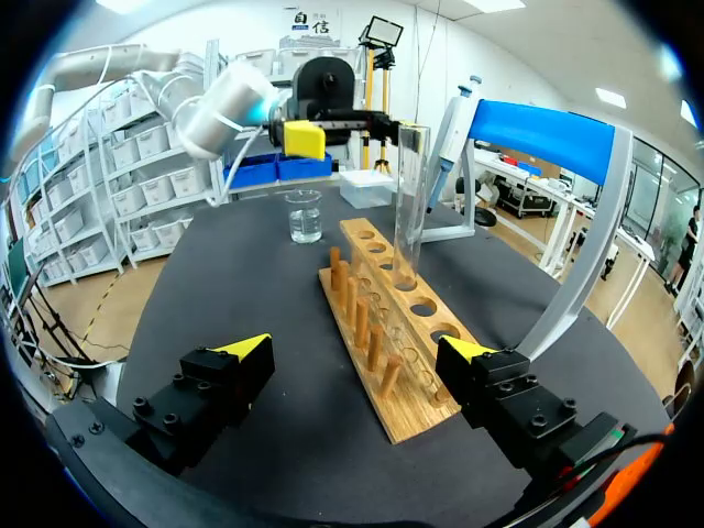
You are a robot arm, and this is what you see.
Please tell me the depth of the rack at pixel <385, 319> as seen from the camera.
0.251 m
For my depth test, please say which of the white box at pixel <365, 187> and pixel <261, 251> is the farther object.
The white box at pixel <365, 187>
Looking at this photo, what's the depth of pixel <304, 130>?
0.137 m
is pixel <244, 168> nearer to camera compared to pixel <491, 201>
Yep
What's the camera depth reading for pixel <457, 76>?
2.033 m
